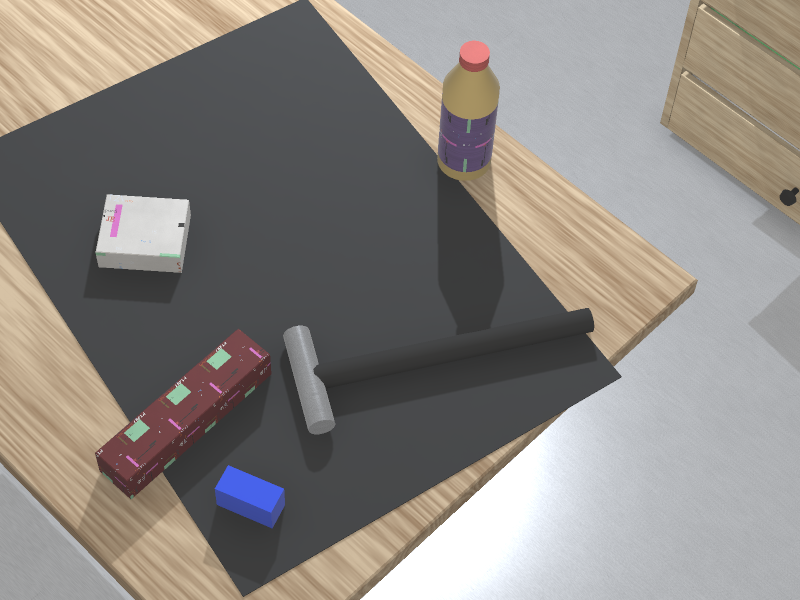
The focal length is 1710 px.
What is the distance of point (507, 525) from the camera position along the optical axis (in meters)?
2.45

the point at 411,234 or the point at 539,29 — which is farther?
the point at 539,29

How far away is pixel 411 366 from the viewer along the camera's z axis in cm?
168.2

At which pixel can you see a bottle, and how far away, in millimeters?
[468, 114], 1737 millimeters

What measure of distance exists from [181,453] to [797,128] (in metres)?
1.32

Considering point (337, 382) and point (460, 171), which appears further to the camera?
point (460, 171)

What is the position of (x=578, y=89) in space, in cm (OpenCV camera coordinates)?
(30.3, -35.8, 290.0)

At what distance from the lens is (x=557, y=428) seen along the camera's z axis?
2.54 meters

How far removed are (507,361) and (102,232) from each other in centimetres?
43.3

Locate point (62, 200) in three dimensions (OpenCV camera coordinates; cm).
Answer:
(-35.6, -10.5, 180.0)

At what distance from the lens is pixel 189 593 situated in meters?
1.56

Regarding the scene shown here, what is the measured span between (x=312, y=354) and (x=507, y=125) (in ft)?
4.11

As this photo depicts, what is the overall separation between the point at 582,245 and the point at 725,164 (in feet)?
3.49

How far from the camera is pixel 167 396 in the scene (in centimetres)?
162.9

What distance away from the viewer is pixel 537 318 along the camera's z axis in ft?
5.62

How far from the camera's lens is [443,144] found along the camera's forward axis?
1800 mm

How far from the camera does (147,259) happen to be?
1737mm

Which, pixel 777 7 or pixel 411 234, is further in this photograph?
pixel 777 7
